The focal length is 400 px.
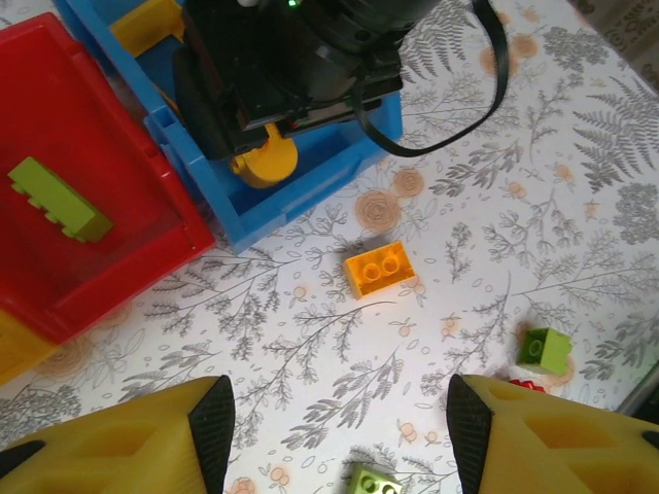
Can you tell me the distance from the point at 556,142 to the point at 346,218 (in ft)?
0.763

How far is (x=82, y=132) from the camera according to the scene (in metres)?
0.320

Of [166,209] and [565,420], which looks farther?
[166,209]

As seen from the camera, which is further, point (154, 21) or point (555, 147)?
point (555, 147)

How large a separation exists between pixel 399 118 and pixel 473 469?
261 millimetres

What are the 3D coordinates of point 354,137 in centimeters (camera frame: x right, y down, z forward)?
(1.8, -9.4, 34.0)

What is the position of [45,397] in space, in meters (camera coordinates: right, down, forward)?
(-0.196, 0.103, 0.271)

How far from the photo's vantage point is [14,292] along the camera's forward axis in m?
0.230

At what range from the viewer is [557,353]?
1.002ft

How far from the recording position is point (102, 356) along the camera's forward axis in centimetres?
28.3

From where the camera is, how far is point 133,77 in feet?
0.727

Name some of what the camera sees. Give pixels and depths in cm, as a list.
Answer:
- red bin (153, 221): 31.1 cm
- orange two-by-two brick (380, 270): 31.2 cm
- lime green brick (58, 199): 27.3 cm
- blue bin (319, 175): 28.4 cm

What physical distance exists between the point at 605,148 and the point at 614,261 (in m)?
0.119

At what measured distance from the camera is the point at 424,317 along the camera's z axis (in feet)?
1.077

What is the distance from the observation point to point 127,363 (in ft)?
0.934

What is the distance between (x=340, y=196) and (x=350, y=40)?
7.57 inches

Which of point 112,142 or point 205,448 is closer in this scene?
point 205,448

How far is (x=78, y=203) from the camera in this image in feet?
0.900
